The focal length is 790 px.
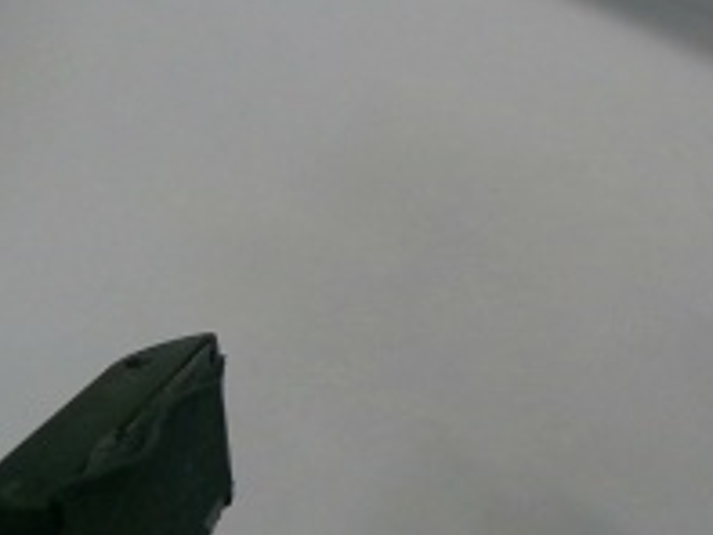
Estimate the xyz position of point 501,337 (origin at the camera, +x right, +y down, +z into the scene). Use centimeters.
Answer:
(2.9, 1.4, 15.6)

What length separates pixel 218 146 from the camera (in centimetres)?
18.5

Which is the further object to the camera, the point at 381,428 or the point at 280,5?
the point at 280,5

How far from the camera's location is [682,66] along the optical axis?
0.198m

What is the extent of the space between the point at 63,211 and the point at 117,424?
0.109 meters

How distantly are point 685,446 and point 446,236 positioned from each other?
66 mm

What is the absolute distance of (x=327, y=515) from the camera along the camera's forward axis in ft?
0.448

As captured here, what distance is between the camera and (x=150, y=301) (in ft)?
0.531

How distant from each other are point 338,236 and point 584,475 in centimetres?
7.1

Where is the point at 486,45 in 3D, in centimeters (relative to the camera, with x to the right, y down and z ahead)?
(3.4, -5.7, 20.4)

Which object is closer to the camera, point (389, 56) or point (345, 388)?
point (345, 388)

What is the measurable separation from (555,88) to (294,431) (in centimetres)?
10.8

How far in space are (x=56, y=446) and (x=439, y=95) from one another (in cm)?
14.1

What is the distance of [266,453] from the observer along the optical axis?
0.143 meters

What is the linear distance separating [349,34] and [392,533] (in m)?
0.128

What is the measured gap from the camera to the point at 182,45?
204mm

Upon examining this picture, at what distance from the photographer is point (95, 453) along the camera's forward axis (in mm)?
72

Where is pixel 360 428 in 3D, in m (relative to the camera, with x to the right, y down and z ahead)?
(0.001, 0.030, 0.145)

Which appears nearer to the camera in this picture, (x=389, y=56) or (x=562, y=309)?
(x=562, y=309)

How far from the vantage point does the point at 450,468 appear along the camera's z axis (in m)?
0.141

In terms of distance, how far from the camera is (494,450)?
5.61 inches
